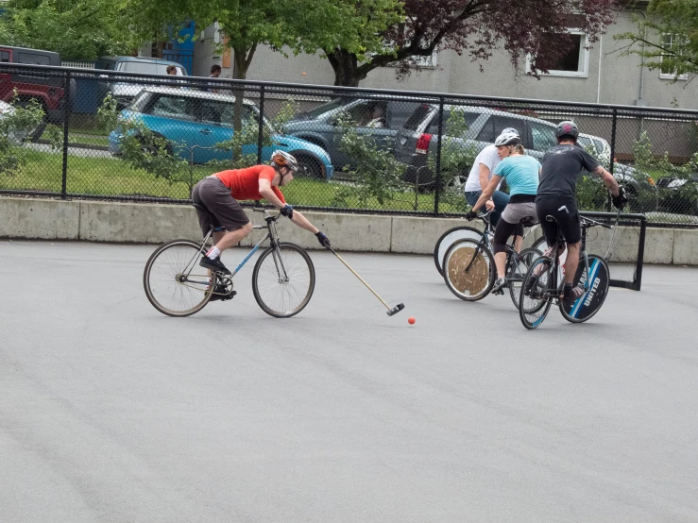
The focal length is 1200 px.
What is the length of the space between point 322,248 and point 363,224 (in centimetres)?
64

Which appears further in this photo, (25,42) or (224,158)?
(25,42)

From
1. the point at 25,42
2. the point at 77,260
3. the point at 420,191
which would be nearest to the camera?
the point at 77,260

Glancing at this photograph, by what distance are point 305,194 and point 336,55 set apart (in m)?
17.1

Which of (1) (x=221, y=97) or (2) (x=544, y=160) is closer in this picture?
(2) (x=544, y=160)

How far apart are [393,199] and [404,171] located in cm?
42

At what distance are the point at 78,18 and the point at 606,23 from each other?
56.1 feet

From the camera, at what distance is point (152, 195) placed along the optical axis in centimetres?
1567

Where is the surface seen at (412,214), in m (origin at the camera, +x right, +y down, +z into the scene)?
(0.85, -0.62, 16.06)

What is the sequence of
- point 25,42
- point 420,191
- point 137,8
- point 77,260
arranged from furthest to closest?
point 25,42, point 137,8, point 420,191, point 77,260

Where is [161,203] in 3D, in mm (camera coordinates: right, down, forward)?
(-2434, -756, 15648)

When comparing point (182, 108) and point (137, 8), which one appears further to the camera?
point (137, 8)

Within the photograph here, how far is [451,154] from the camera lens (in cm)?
1614

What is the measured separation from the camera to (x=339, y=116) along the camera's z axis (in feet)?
52.1

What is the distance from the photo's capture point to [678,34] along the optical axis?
33.3m

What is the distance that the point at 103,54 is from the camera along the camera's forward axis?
40.1 meters

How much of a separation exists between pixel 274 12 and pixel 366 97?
37.6 ft

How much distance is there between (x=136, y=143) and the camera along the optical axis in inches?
611

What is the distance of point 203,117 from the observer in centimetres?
1552

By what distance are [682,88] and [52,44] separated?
20.4 m

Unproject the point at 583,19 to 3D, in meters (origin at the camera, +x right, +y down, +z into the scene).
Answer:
(6.62, -6.84, 33.97)

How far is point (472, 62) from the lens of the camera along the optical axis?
122 ft

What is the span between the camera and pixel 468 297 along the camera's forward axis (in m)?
12.1
